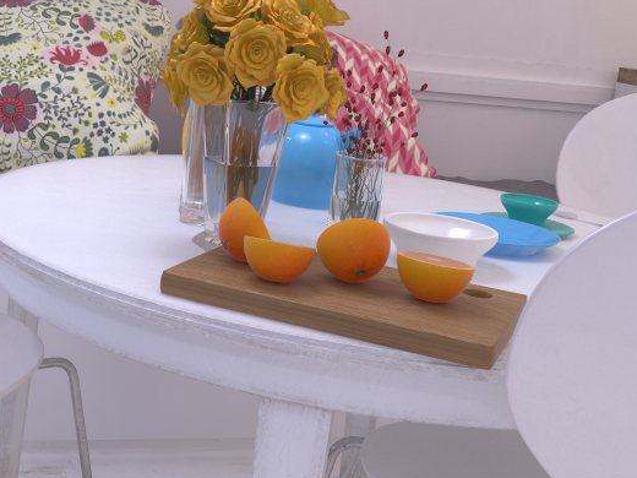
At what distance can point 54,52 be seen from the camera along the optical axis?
2372mm

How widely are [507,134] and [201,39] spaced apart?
2.14 metres

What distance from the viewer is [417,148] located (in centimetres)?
267

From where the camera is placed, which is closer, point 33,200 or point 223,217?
point 223,217

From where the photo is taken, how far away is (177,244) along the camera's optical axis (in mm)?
1359

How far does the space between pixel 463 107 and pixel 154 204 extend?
1.80m

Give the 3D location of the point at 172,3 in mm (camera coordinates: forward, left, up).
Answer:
(2834, 387, 627)

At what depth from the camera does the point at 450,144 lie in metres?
3.24

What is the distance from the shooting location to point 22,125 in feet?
7.51

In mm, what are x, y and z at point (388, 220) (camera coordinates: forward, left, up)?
(1419, -90, 25)

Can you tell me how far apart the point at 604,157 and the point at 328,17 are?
1.12 meters

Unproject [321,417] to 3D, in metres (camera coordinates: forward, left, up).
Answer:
(1.11, 0.00, -0.18)

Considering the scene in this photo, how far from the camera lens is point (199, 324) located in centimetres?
109

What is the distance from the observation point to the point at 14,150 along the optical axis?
2287 mm

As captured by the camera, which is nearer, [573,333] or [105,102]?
[573,333]

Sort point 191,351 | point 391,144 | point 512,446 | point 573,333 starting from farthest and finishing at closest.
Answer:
point 391,144 → point 512,446 → point 191,351 → point 573,333

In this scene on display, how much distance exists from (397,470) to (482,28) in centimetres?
216

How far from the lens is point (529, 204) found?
1.70 m

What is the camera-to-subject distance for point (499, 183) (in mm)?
3189

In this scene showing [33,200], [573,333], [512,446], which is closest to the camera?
[573,333]

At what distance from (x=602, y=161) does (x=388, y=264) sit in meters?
1.04

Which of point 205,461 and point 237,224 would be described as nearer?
point 237,224

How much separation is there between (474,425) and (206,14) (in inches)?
21.6
